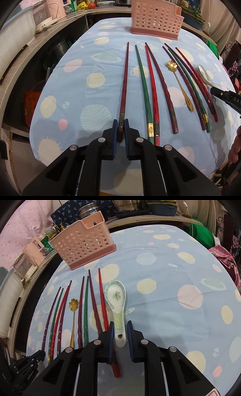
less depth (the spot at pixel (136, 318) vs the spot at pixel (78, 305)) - the spot at pixel (136, 318)
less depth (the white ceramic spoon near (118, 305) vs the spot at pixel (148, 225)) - the white ceramic spoon near (118, 305)
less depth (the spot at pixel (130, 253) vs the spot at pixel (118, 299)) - the spot at pixel (118, 299)
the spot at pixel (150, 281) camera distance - 16.0 cm
